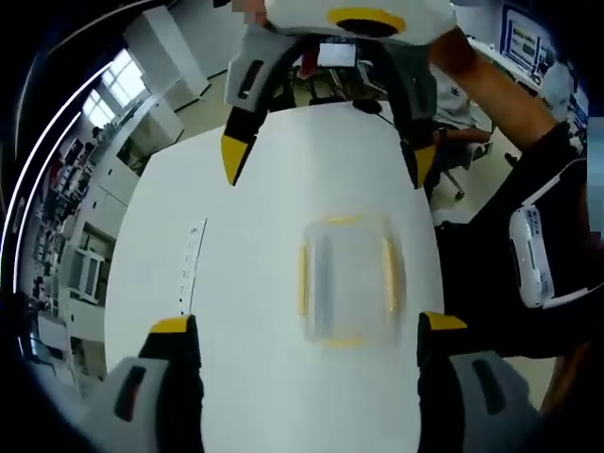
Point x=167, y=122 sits 204.3 centimetres from the camera.
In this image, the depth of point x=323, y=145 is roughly 52.7 centimetres.
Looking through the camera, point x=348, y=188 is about 45.3 centimetres away.
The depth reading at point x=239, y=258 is 43.6 centimetres.
